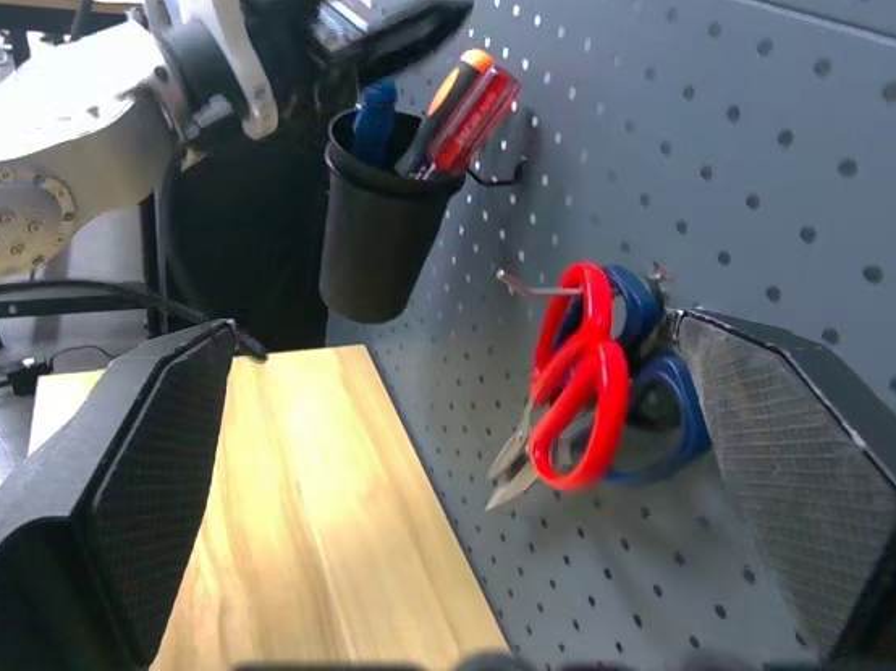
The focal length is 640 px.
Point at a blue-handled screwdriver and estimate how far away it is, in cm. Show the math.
Location: (371, 120)
Edges: (355, 117), (395, 125)
Size in pixels = sqrt((395 - 355)^2 + (125 - 117)^2) = 41 px
True size ≈ 2.2 cm
Distance = focal length * true size / size in pixels = 640 * 2.2 / 41 = 34.3 cm
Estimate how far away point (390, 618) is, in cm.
40.0
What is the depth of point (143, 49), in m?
0.249
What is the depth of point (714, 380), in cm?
9.6
